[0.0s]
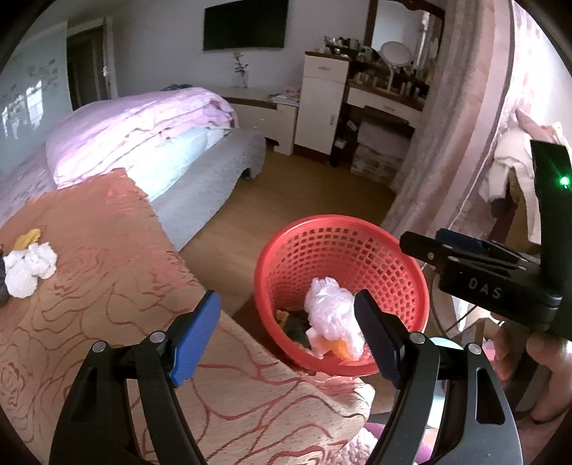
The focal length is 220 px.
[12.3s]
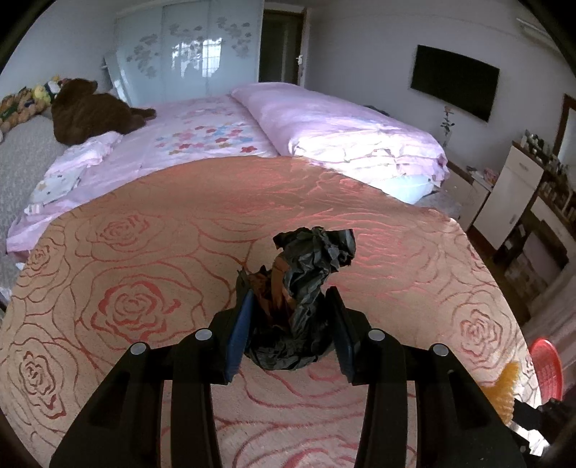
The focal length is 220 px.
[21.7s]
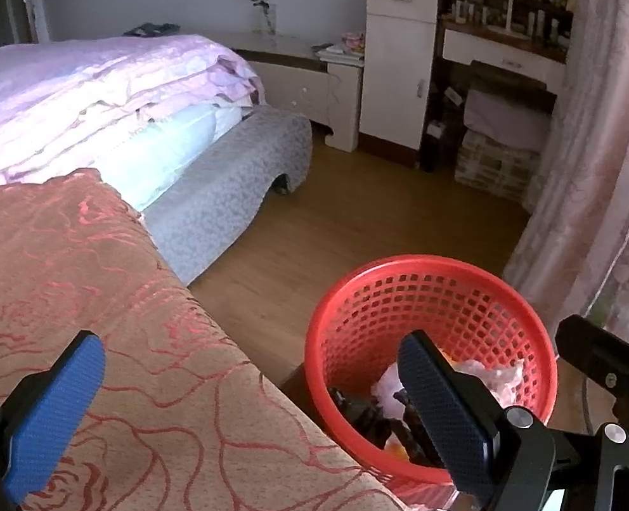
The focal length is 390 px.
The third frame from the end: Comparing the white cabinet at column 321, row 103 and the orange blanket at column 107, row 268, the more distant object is the white cabinet.
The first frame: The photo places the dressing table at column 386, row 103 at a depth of 101.0 centimeters.
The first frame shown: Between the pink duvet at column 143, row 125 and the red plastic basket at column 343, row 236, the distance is 77.2 centimeters.
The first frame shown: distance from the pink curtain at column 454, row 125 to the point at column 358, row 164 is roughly 102.9 centimeters
